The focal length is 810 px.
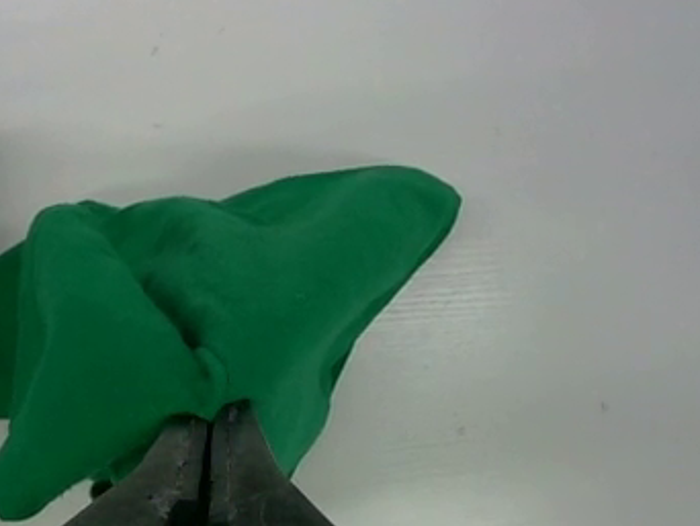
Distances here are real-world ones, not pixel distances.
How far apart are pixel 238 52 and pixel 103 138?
0.10 m

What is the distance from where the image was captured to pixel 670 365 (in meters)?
0.53

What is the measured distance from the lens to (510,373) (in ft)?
1.70

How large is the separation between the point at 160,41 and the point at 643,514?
42.7 cm

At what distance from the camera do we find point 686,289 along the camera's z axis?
1.771ft

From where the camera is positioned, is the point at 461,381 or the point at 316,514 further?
the point at 461,381

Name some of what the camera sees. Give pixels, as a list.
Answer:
- green t-shirt (201, 295)

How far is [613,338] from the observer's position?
52.9 cm

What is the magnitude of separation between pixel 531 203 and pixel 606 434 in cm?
15.2

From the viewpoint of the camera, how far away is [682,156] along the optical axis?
0.55m

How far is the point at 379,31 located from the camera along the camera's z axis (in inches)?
21.35

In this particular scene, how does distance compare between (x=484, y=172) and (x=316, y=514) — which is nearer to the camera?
(x=316, y=514)

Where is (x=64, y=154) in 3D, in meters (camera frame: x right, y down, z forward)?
(-0.183, -0.070, 0.506)

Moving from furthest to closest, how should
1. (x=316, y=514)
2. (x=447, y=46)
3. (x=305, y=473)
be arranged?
(x=447, y=46), (x=305, y=473), (x=316, y=514)

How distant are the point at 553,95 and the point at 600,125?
36 millimetres

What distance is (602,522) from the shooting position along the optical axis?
511 mm

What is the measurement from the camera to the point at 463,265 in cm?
52.5

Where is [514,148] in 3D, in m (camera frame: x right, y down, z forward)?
(0.104, -0.073, 0.541)
